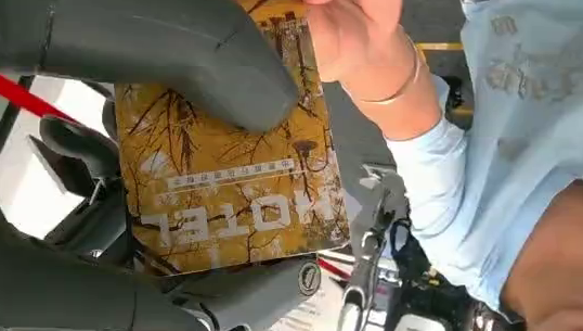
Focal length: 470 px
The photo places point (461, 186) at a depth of 67.9 cm.
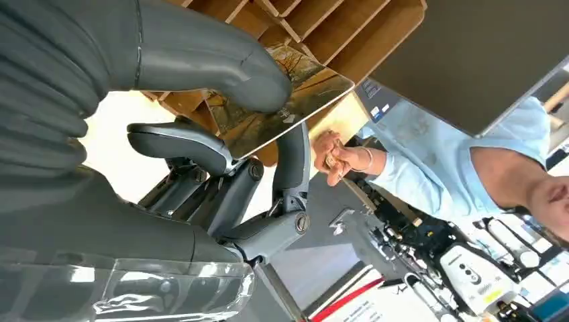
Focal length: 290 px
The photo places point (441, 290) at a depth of 183.3 cm.
